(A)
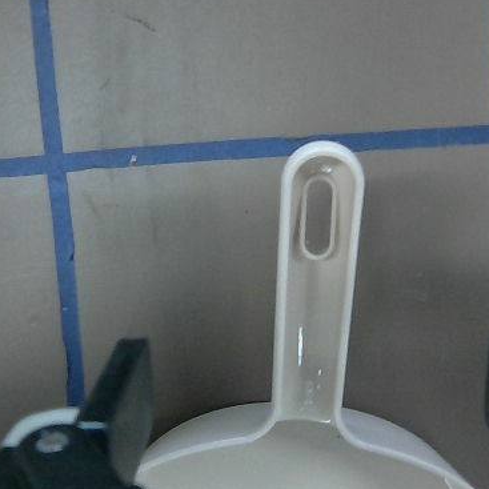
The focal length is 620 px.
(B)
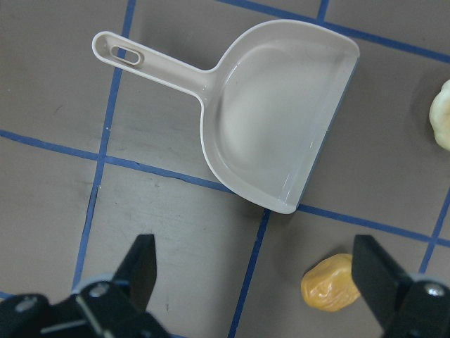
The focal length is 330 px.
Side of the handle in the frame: left.
